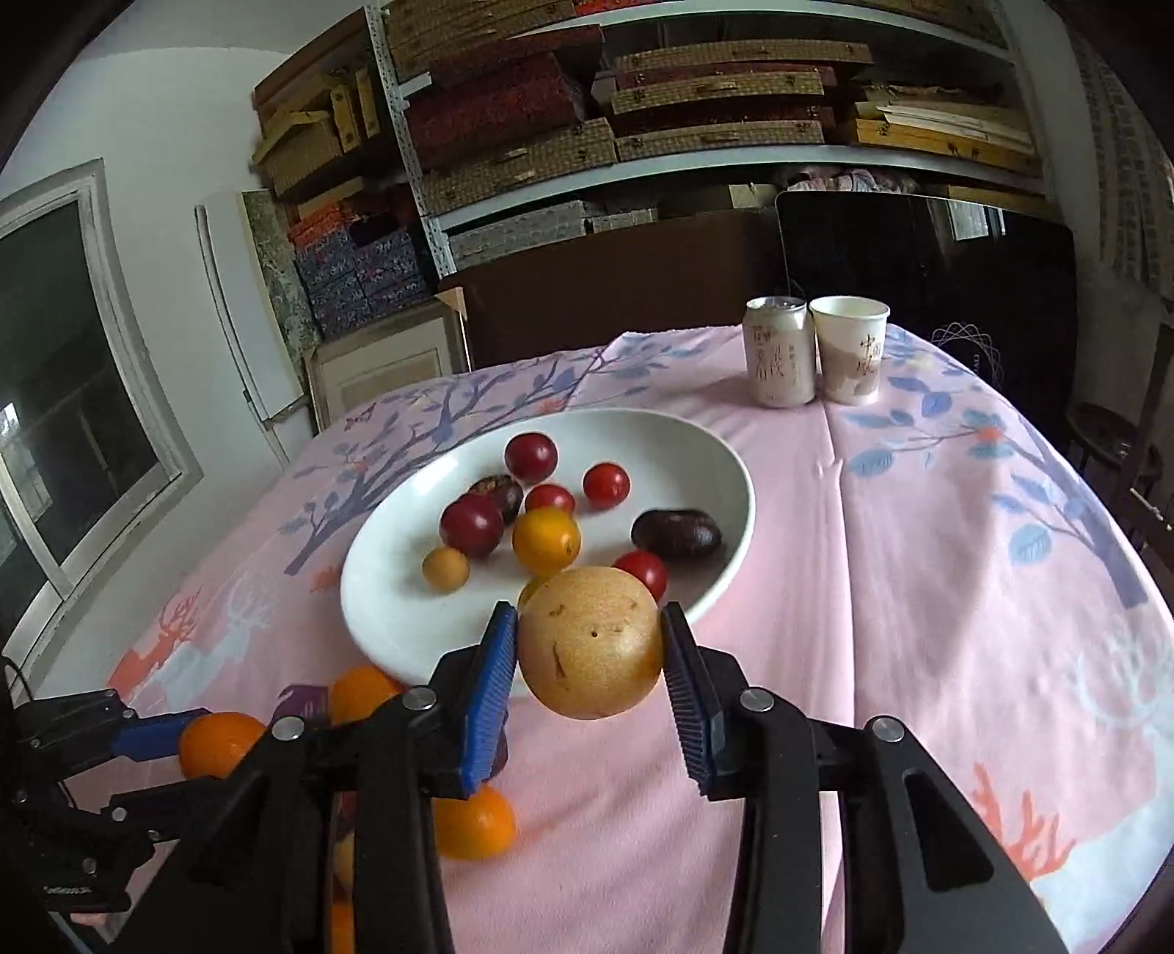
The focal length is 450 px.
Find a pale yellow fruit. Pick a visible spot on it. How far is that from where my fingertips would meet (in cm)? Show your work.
Where the fingertips would meet: at (593, 625), depth ~ 12.9 cm
Pale yellow fruit: at (588, 627), depth ~ 10.6 cm
Forward = object depth - fingertip depth = 10.6 - 12.9 = -2.3 cm
Right of the fingertips ~ -0.1 cm
Down from the fingertips ~ -0.6 cm
Distance = sqrt(forward**2 + right**2 + down**2) = sqrt((-2.3)**2 + (-0.1)**2 + (-0.6)**2) = 2.4 cm
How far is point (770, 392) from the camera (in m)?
0.362
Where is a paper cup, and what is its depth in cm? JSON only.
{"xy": [850, 326], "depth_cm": 29.7}
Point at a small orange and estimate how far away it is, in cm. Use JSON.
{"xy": [475, 829], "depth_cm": 12.6}
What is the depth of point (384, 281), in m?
1.242
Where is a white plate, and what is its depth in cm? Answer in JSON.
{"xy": [674, 461], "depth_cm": 30.7}
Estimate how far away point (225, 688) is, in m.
0.234
